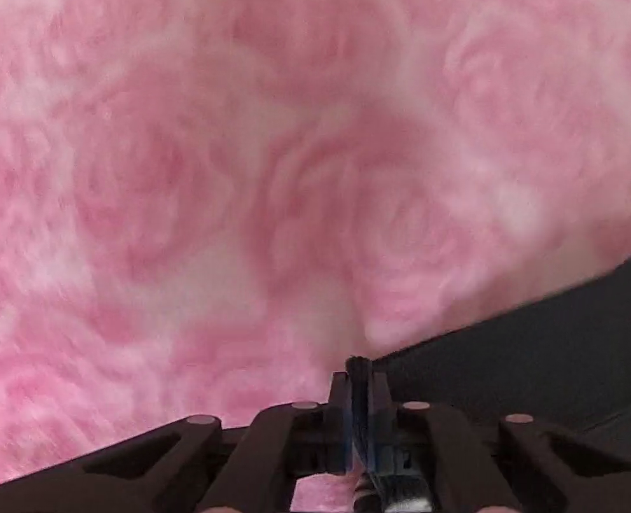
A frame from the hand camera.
Query: Which is the closer of the two, the point at 458,44 or the point at 405,319? Return JSON.
Result: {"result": "point at 405,319"}
Query: Not the pixel distance, the real one: how far is the point at 458,44 from the point at 152,102? (in meters) Roughly is fine. Return JSON.
Result: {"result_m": 0.16}
Query: Estimate depth: the point at 152,102. (in meters) Roughly is fine. Return JSON.
Result: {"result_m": 0.22}
Query: In terms of distance to the camera, which is greater: the point at 29,211 or the point at 324,36? Return JSON.
Result: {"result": "point at 324,36"}
Query: Depth reading at the point at 520,63? (in meters) Roughly is fine. Return JSON.
Result: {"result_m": 0.23}
Query: How far are the point at 324,36 and the point at 14,142 from each other? (in meters) Roughly is fine. Return JSON.
Result: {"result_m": 0.18}
Query: Find the real distance, not the image one, between the point at 405,319 and the point at 29,211. (in meters) Roughly is fine. Return JSON.
Result: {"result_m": 0.18}
Query: 0.1 m: is the point at 14,142 farther than that from the camera? Return JSON.
Result: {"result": true}
